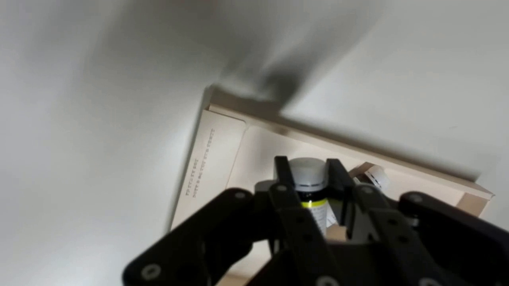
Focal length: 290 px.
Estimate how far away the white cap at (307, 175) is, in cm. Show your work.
Actual span ≈ 1.9 cm
Opposite edges: (307, 157), (307, 191)
Span in pixels = 191 − 157 = 34 px
Distance = focal length × actual span / span in pixels = 290 × 1.9 / 34 = 16.2 cm
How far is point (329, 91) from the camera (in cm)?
25.6
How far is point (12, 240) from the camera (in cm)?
27.1
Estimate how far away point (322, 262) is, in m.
0.076
